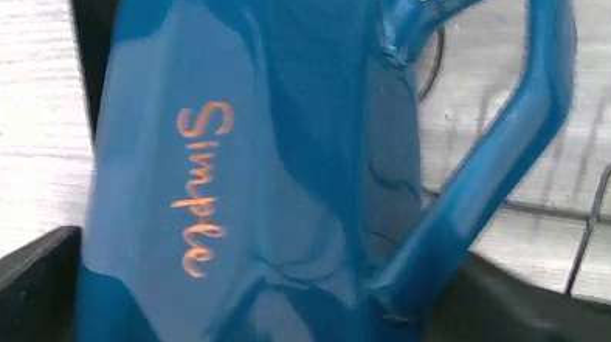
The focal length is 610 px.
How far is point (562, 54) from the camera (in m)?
0.089
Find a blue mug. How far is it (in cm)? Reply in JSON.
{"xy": [259, 263], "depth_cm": 9.4}
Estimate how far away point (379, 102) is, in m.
0.106
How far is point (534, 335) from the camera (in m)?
0.085
